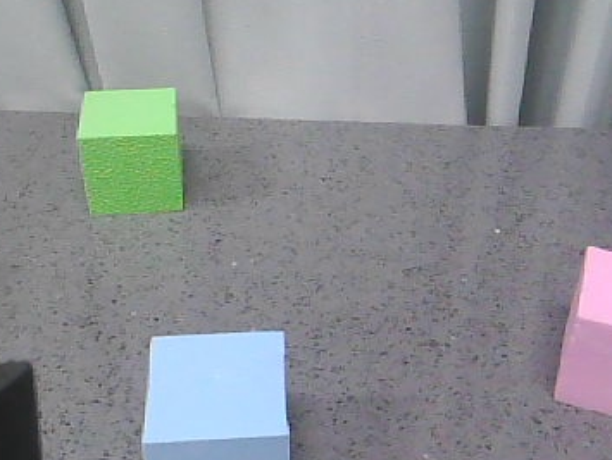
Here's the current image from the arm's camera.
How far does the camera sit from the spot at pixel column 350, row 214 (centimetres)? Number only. 56.9
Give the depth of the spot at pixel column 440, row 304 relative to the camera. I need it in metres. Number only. 0.498
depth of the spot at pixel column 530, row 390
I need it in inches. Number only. 17.5
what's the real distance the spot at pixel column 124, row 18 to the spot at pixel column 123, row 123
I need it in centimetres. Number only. 11.3
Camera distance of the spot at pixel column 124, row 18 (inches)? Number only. 24.2
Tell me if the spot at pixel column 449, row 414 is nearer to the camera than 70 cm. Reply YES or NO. YES
